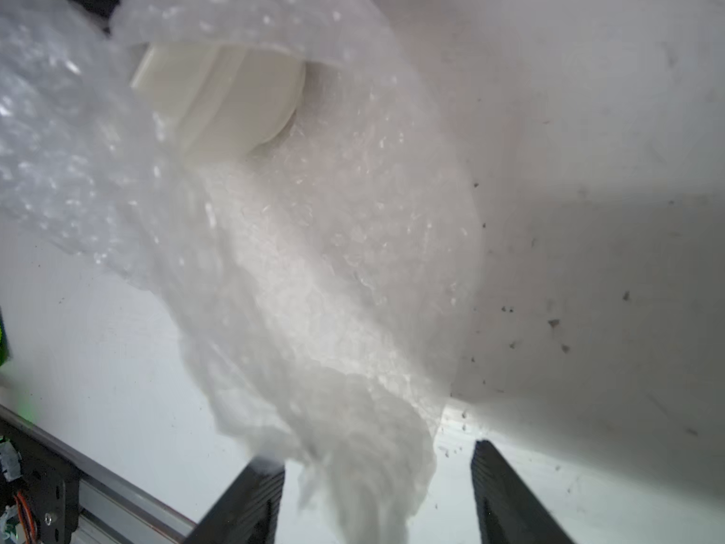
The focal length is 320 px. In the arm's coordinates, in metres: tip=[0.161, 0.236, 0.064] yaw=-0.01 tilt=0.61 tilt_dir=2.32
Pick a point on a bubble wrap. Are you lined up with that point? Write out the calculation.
Bubble wrap: pixel (306, 252)
Spot straight below the gripper: (430, 393)
Error right in the picture ≈ -0.061 m
Error up in the picture ≈ 0.059 m
Picture right, in the arm's axes = (cos(yaw), sin(yaw)) = (cos(-0.01), sin(-0.01)) = (1.000, -0.010)
Picture up, in the arm's axes = (-sin(yaw), cos(yaw)) = (0.010, 1.000)
Move = error right · picture right + error up · picture up = -0.061 · (1.000, -0.010) + 0.059 · (0.010, 1.000) = (-0.060, 0.060) m
Goal = tip + move = (0.161, 0.236) + (-0.060, 0.060) = (0.101, 0.296) m
Length of the move = √((-0.060)² + 0.060²) = 0.085 m
Lined up (within 0.02 m)? 0.085 ≥ 0.02, so no
